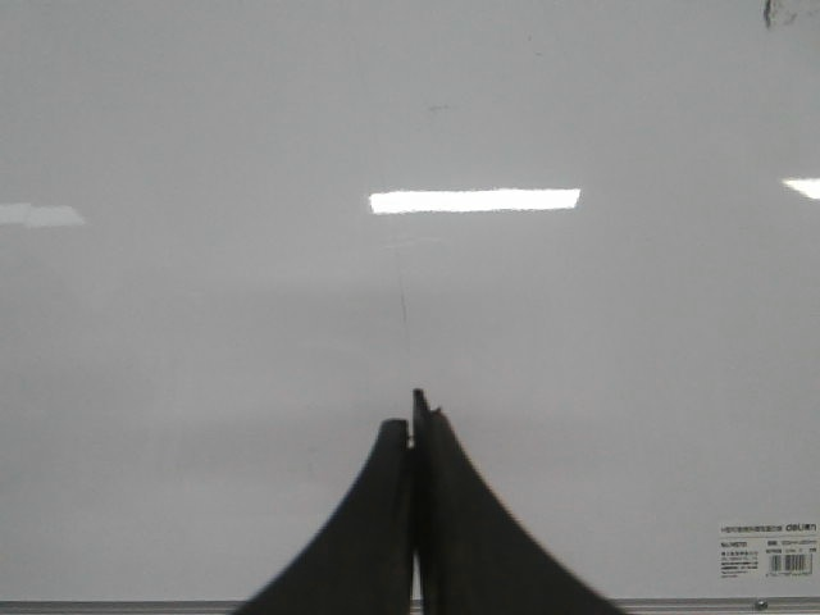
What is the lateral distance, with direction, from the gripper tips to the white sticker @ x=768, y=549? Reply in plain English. About 0.173 m to the right, I think.
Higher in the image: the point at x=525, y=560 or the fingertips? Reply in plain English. The fingertips are higher in the image.
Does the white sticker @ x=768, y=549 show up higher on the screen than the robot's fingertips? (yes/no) No.
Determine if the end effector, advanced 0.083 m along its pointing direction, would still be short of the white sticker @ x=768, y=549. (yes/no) yes
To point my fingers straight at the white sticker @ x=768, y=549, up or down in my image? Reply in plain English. Down, in its own frame.
